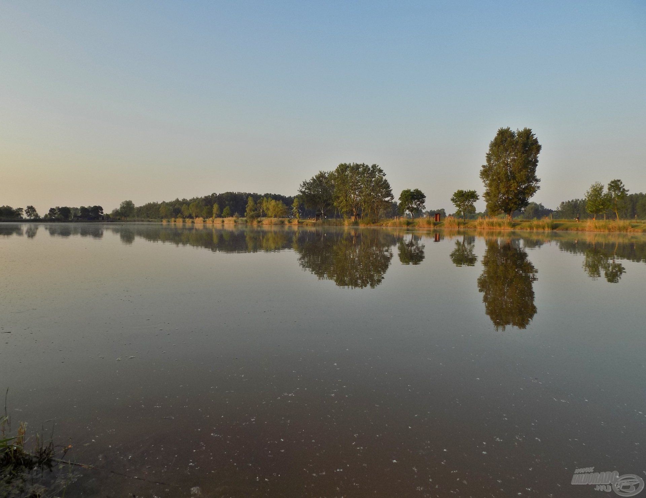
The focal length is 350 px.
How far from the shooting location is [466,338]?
4828 millimetres

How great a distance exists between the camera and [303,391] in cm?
335

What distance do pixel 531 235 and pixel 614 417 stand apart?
34.6 meters

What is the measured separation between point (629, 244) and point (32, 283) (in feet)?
89.8

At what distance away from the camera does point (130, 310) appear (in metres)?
6.00

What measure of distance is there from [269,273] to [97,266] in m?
5.35

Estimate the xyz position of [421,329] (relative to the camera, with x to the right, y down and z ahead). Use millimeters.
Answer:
(1446, 1191, 5176)

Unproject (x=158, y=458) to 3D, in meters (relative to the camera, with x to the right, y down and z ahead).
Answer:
(-1.14, 1.46, 2.44)

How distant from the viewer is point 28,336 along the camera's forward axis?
470 centimetres

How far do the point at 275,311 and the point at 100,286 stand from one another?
14.8ft

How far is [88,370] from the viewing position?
374 cm

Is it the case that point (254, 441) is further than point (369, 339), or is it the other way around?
point (369, 339)

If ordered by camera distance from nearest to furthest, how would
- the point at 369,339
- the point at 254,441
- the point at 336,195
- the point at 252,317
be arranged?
1. the point at 254,441
2. the point at 369,339
3. the point at 252,317
4. the point at 336,195

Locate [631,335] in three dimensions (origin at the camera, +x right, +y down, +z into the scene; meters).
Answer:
(4.40, 1.23, 5.01)

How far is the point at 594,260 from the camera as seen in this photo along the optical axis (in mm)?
13312

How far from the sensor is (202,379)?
140 inches

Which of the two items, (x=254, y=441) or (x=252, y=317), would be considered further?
(x=252, y=317)

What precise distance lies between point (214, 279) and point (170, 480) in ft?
22.8

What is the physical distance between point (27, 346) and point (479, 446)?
16.8 ft

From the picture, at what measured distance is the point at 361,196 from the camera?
7269cm

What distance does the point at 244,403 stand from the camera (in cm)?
313

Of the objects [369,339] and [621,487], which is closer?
[621,487]

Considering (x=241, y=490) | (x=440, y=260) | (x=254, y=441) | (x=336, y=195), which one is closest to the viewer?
(x=241, y=490)
